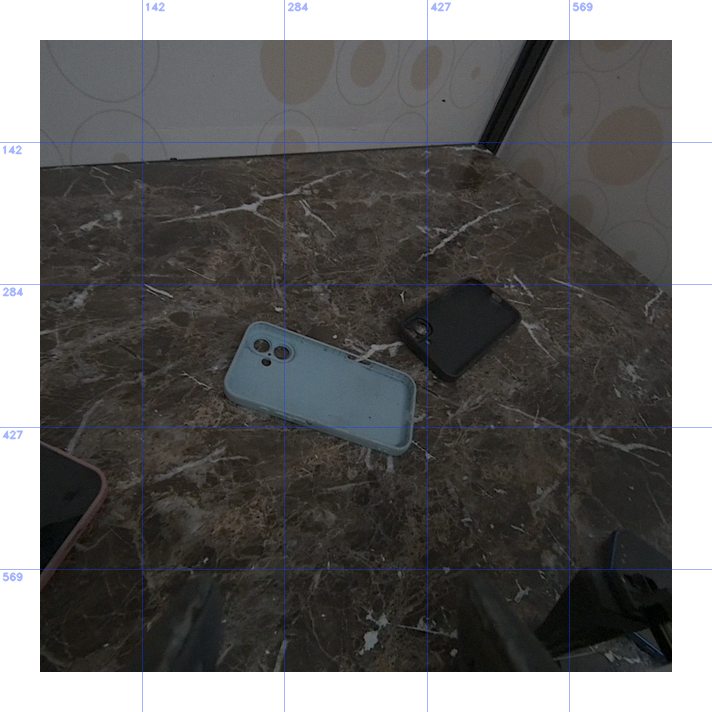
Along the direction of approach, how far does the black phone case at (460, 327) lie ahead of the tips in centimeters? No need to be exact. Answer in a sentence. Counting only the direction the gripper points, the black phone case at (460, 327) is ahead of the jaw tips by 34 centimeters.
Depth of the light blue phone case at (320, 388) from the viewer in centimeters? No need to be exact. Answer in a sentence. The light blue phone case at (320, 388) is at a depth of 35 centimeters.
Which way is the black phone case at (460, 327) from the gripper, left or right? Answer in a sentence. To bring the tool in line with the black phone case at (460, 327), nudge it right.
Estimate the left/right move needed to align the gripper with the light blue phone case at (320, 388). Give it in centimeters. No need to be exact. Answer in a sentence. The off-center distance of the light blue phone case at (320, 388) from the gripper centerline is 1 centimeter to the left.
